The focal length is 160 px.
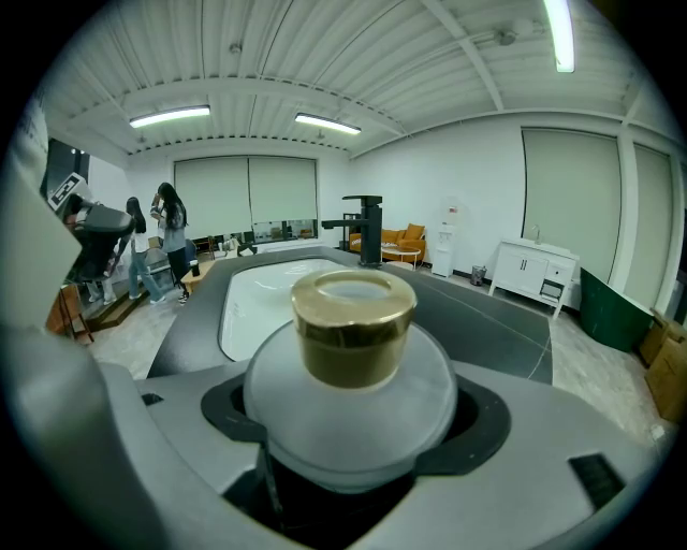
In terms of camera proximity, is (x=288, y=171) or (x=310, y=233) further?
(x=310, y=233)

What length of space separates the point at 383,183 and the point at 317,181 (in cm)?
184.4

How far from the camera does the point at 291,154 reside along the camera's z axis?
133.38 inches

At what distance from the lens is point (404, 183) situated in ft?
10.328

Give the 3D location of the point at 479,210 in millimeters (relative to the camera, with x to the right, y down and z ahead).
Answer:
(2167, -1088, 2101)

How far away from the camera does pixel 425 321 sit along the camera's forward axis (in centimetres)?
19.7

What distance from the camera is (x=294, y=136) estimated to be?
119.62 inches

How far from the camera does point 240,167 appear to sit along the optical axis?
2.988 m

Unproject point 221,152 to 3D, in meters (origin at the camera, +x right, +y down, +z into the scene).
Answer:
(-2.803, -2.793, 2.547)

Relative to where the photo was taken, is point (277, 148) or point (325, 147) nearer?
point (277, 148)

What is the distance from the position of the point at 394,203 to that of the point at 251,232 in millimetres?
3572

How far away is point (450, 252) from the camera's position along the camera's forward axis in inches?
94.66

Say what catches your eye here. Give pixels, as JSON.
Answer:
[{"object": "bottle", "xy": [350, 375]}, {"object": "gold cap", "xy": [354, 328]}]

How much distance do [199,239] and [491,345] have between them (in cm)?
472.9

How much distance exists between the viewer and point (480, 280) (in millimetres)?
2119

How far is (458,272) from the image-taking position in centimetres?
260.2

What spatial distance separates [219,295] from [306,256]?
0.366 m

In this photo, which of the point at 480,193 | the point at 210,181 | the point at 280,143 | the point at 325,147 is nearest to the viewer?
the point at 480,193
